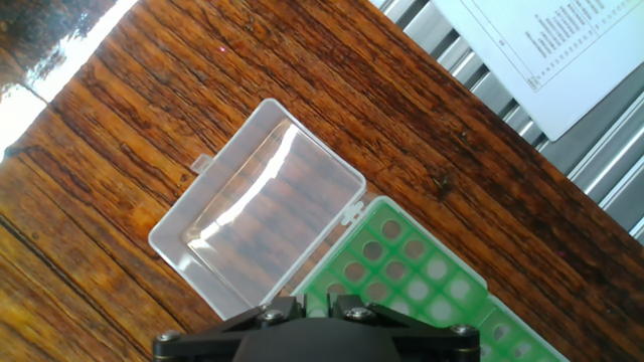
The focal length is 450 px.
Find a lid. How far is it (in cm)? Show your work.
Location: (269, 196)
Opposite edges: (189, 281), (315, 137)
Size in pixels = sqrt((315 - 189)^2 + (281 - 137)^2) = 191 px
Actual size: about 17.0 cm
Distance from the camera = focal length * actual size / size in pixels = 450 * 17.0 / 191 = 40.1 cm
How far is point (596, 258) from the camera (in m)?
0.411
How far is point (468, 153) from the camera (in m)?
0.401
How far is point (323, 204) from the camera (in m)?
0.399
